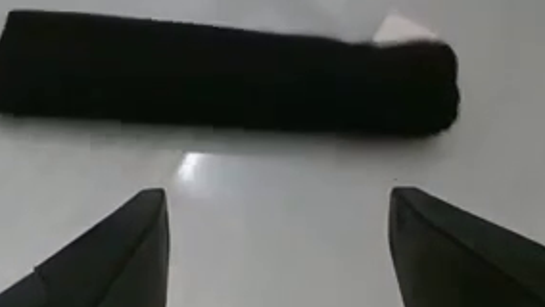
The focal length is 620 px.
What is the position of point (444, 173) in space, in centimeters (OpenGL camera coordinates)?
(9.0, -1.0, -33.8)

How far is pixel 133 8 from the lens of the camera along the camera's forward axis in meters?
0.358

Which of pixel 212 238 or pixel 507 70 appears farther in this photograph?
pixel 507 70

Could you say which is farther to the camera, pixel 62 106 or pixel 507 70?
pixel 507 70

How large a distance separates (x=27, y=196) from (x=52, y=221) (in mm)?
18

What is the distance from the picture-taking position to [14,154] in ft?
0.944

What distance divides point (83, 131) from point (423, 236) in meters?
0.241

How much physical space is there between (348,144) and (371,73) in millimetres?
43

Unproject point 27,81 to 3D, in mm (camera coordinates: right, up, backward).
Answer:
(-120, 35, -293)

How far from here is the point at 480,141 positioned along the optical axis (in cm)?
35.7

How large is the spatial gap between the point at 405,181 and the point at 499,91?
10.1 centimetres

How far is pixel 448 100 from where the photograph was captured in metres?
0.351

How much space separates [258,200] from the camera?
30.4cm

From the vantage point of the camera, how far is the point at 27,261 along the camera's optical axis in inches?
10.30

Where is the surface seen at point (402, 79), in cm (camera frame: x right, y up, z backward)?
(7.1, 4.1, -34.9)

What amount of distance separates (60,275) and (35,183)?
0.228 m

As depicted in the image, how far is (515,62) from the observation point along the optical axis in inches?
15.86

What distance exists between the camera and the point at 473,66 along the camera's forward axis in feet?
1.288

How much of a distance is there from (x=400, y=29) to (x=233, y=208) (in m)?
0.175

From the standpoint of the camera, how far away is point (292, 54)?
1.113 ft
